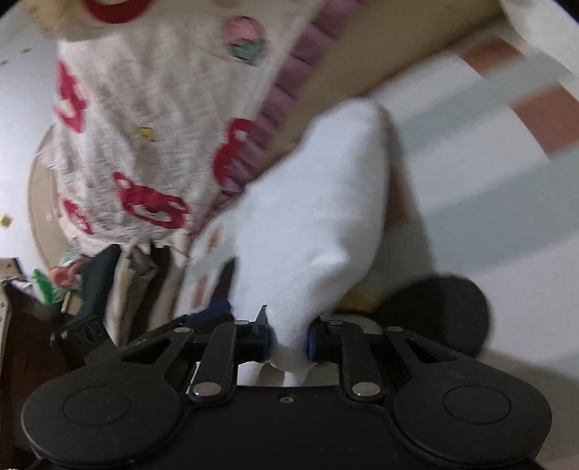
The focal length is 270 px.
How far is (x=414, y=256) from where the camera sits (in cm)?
18.7

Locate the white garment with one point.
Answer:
(318,217)

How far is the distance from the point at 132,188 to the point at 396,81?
0.644 m

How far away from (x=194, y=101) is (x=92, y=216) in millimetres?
692

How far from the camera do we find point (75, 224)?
908 mm

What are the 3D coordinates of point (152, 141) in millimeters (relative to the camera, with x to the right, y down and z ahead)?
(-276, -227, 474)

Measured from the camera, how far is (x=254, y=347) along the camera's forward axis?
8.8 centimetres

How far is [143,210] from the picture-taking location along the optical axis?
0.692m

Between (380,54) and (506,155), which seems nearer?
(506,155)

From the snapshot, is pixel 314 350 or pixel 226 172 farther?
pixel 226 172

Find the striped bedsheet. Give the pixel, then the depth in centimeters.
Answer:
[489,174], 15.3 centimeters

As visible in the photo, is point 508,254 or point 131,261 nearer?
point 508,254

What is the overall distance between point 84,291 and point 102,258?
0.133 m

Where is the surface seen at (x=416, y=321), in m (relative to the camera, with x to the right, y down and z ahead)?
(0.088, 0.048, 0.164)

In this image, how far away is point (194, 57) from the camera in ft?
1.038

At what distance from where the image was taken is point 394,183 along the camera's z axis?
0.233 metres

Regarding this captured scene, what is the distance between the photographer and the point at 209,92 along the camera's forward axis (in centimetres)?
37.4

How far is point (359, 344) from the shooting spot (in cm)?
8.0

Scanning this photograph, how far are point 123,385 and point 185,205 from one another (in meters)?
0.656
